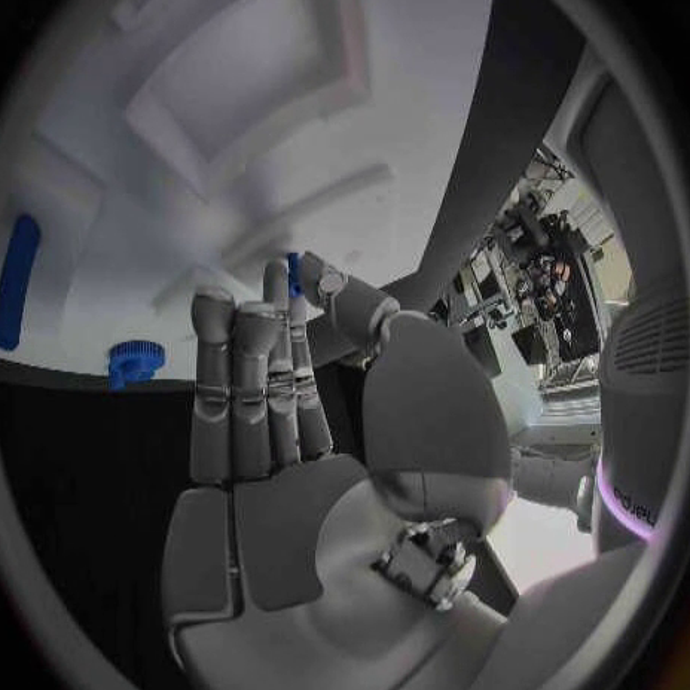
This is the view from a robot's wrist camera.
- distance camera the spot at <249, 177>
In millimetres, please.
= 72
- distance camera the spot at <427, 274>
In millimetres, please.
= 283
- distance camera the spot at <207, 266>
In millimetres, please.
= 106
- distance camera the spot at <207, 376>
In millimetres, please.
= 72
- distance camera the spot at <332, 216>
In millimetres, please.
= 110
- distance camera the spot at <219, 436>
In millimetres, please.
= 70
